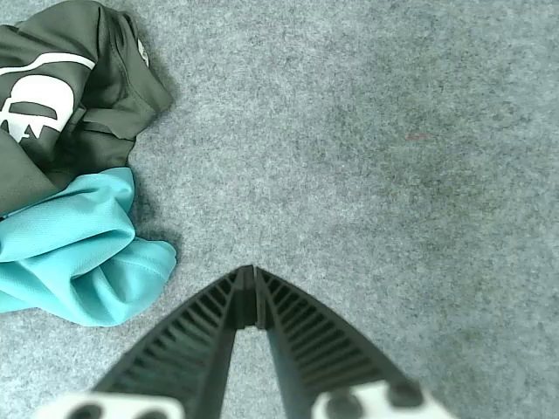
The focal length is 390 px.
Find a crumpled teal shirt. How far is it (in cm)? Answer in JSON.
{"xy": [79, 254], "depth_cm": 23.9}
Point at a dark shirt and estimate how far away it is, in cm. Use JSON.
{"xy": [62, 95], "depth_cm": 24.4}
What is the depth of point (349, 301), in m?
0.27
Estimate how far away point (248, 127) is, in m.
0.28
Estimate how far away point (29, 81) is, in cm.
24.3
